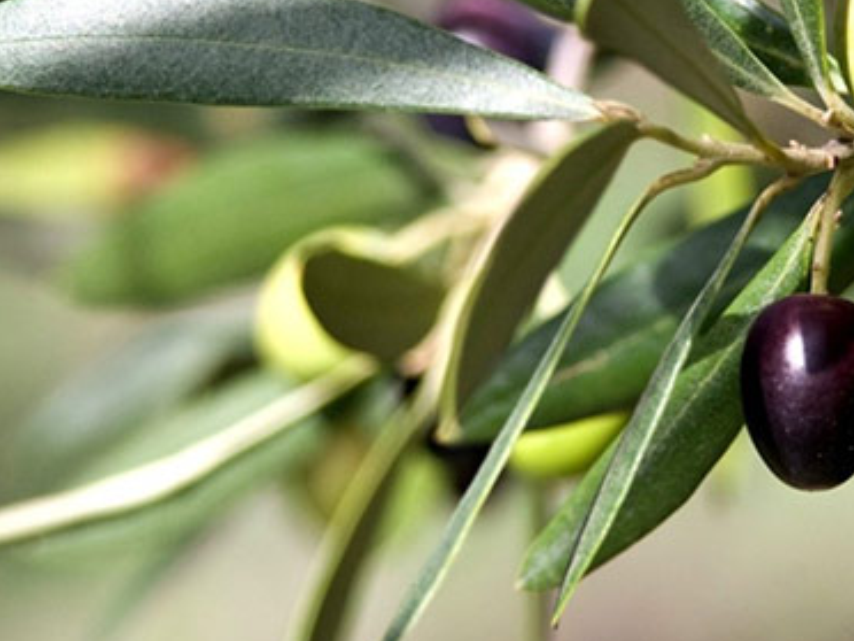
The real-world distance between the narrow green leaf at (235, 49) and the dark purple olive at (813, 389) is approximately 0.063 m.
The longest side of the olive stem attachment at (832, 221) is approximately 0.013 m.
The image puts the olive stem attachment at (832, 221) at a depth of 0.244 m.
